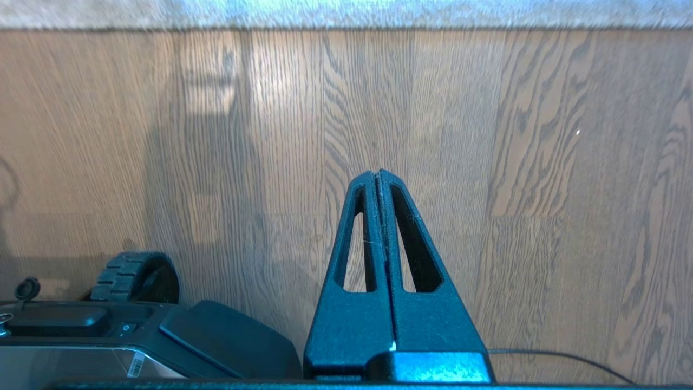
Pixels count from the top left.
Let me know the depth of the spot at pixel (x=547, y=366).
23.9 inches.
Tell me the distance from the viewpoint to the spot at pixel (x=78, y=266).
23.0 inches.
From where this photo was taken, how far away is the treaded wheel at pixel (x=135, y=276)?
18.5 inches.
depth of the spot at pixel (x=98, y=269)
23.0 inches.
